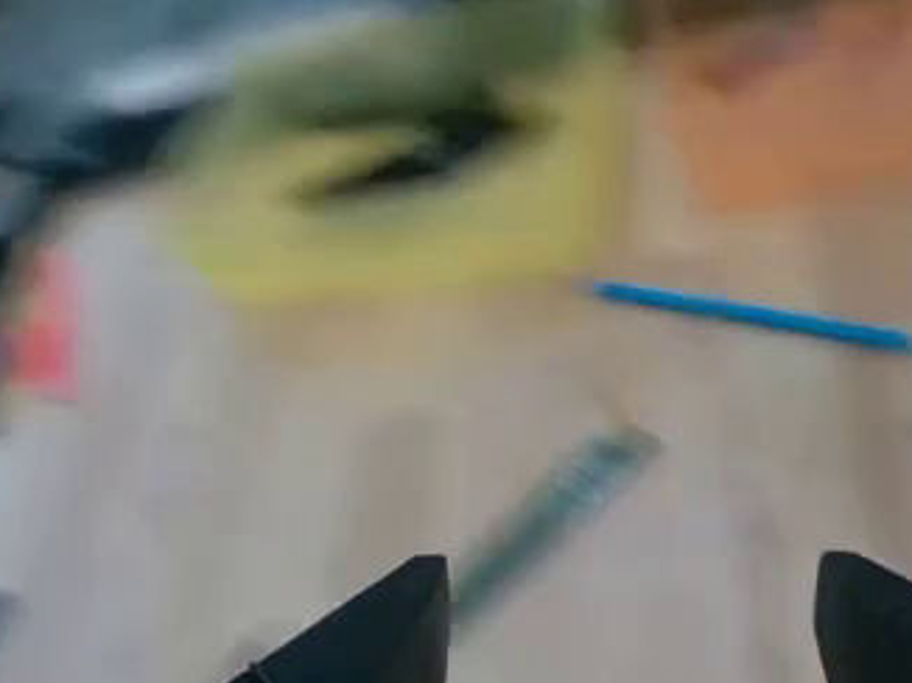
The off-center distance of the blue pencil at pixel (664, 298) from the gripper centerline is 1.6in to the right.
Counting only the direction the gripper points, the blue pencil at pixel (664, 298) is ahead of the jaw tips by 13.4in.
